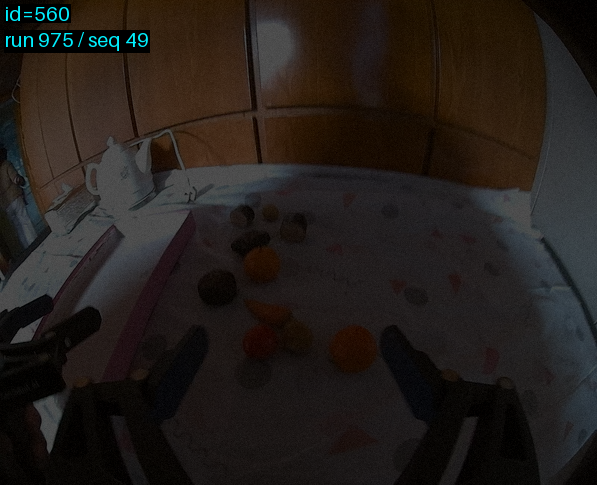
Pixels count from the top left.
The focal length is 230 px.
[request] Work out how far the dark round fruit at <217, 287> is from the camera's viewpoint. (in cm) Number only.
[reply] 22.3
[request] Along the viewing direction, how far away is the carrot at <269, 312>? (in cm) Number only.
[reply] 20.9
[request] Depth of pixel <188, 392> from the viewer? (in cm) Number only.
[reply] 15.2
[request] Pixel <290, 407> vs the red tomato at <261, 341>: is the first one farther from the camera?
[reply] no
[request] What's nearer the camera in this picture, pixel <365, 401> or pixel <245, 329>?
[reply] pixel <365, 401>
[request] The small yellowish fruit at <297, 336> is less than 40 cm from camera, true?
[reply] yes
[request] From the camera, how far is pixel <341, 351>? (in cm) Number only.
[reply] 16.0
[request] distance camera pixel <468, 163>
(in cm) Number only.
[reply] 39.3
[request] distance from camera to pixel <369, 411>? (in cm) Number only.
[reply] 14.0
